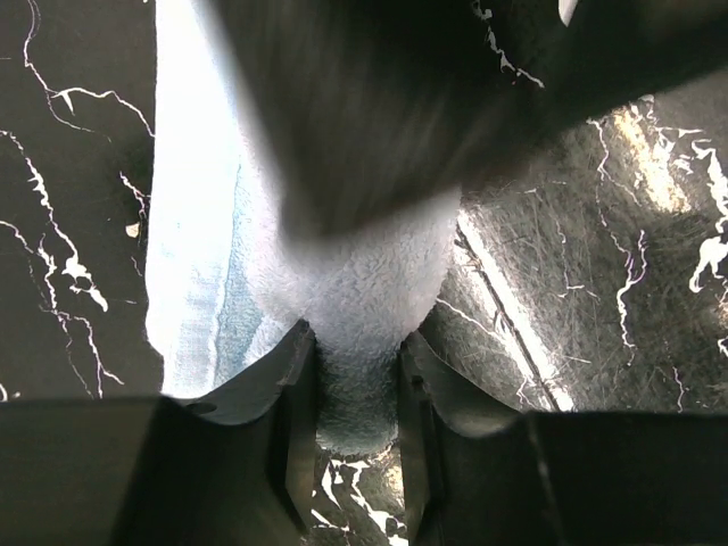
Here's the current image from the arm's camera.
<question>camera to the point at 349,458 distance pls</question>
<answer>179 mm</answer>
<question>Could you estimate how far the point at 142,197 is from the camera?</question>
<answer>177 mm</answer>
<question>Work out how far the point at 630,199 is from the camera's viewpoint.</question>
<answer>159 mm</answer>
